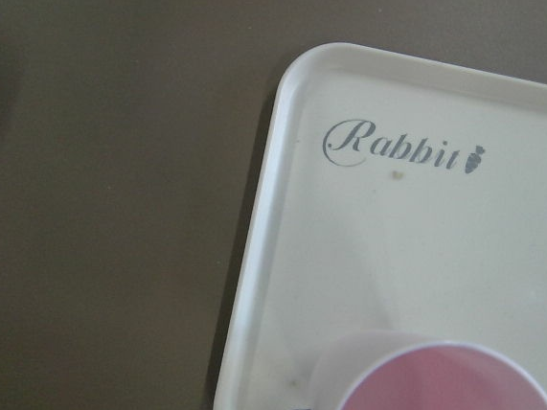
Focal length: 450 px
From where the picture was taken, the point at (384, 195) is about 9.3 inches away.
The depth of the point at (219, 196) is 9.2 inches.
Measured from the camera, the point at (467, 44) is 9.8 inches away.
